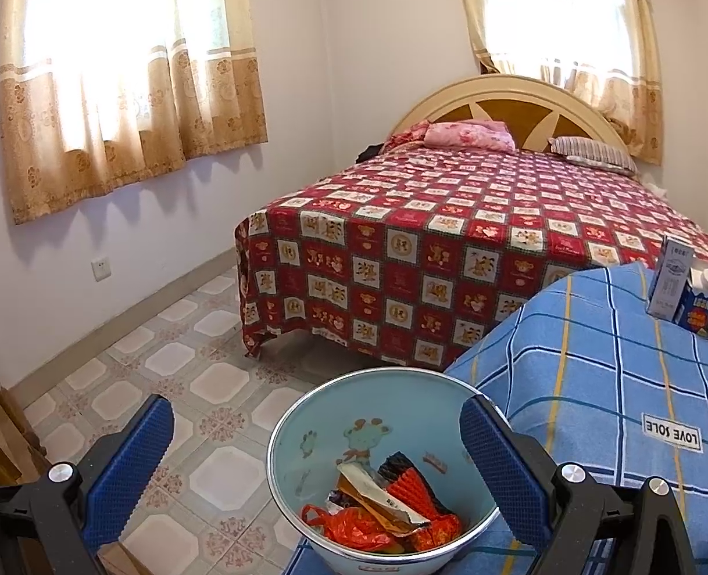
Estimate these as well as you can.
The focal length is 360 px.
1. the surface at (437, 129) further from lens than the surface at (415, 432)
Yes
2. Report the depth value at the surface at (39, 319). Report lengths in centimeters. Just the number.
103.9
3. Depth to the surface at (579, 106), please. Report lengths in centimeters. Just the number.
194.1
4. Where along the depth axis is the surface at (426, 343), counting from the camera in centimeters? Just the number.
96.0
